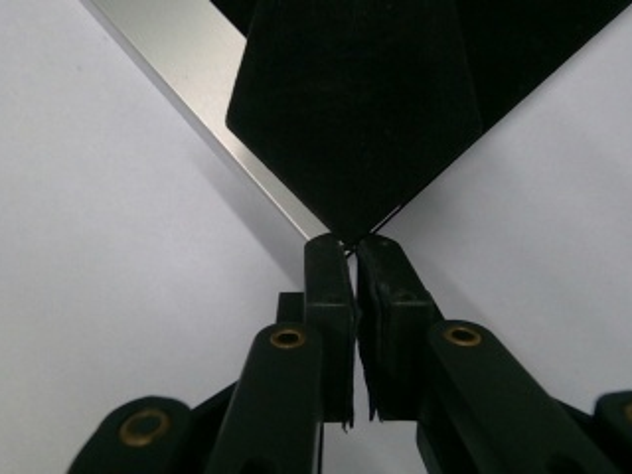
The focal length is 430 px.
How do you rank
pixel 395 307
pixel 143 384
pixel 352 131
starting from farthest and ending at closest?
1. pixel 143 384
2. pixel 352 131
3. pixel 395 307

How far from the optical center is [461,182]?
135mm

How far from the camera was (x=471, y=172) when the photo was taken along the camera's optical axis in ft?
0.446

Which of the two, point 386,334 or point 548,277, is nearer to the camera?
point 386,334

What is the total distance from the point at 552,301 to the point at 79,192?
0.151m

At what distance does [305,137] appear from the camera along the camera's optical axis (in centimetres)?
9.7

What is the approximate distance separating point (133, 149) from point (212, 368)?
0.074 meters

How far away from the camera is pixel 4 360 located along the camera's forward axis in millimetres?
128

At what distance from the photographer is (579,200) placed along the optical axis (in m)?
0.135

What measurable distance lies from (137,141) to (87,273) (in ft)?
0.147

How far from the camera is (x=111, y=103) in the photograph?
5.53 inches

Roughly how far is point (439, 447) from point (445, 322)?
0.064 feet

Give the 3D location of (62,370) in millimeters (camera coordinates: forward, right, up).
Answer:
(127, -76, -40)

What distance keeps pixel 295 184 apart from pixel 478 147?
68 millimetres

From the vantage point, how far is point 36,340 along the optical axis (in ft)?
0.422

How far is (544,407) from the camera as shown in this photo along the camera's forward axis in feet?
0.176

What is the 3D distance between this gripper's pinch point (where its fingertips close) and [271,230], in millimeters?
31

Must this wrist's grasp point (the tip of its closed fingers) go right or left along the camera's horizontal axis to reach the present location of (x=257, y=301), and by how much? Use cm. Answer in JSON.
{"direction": "left", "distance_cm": 2.5}

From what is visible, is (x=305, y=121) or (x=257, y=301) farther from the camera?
(x=257, y=301)

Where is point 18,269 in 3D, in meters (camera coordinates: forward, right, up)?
(0.132, -0.093, -0.010)

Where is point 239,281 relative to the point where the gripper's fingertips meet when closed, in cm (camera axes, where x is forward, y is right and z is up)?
(1.9, -3.1, -0.7)

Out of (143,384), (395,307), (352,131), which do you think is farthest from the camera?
(143,384)

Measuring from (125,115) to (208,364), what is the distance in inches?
3.33

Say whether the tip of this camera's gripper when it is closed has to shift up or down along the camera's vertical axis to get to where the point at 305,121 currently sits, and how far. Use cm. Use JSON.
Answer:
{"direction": "up", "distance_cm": 3.2}

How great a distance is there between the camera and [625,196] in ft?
0.444

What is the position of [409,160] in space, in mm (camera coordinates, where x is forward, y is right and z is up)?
(97, 21, 17)
